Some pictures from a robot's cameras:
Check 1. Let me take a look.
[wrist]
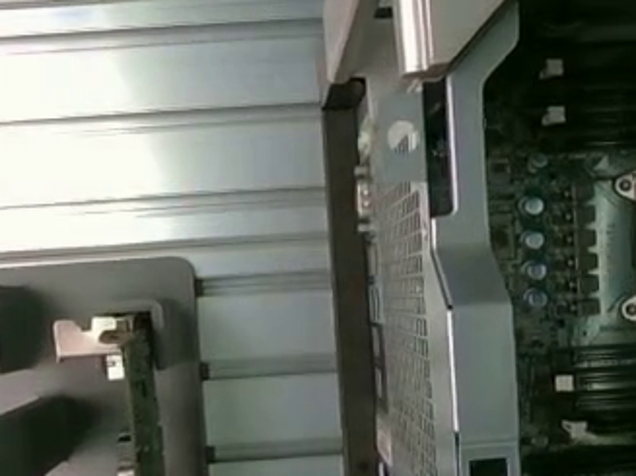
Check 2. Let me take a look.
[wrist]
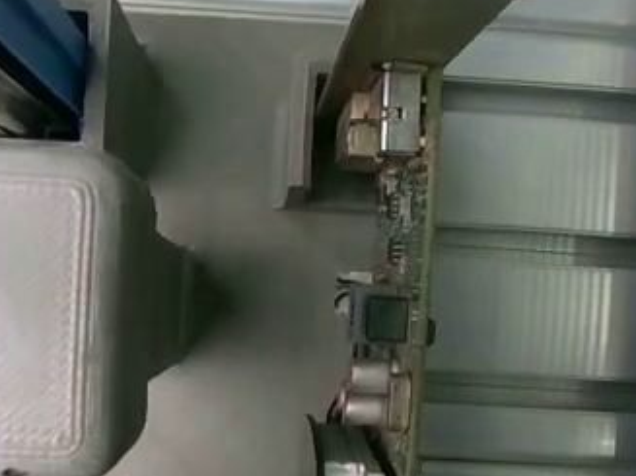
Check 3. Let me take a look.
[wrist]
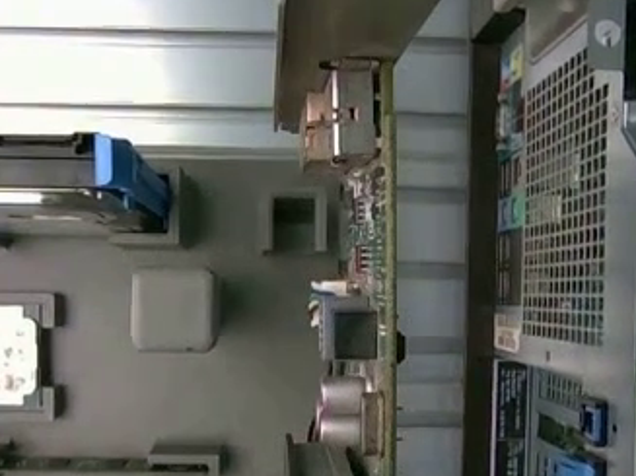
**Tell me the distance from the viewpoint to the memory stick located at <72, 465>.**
0.374 meters

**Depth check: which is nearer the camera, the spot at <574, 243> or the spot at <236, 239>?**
the spot at <574, 243>

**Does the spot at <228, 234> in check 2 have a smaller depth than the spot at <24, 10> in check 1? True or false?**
true

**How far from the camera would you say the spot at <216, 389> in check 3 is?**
0.395 meters

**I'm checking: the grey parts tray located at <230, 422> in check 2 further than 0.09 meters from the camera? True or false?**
true

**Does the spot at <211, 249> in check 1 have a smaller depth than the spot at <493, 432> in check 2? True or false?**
false

